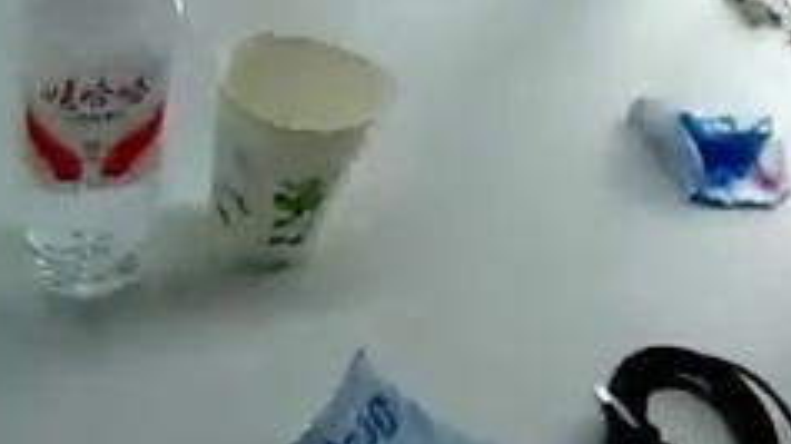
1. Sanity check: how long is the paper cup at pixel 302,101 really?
9.3 centimetres
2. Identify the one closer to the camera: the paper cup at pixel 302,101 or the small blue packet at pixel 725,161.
the paper cup
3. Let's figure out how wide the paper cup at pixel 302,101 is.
5.5 centimetres
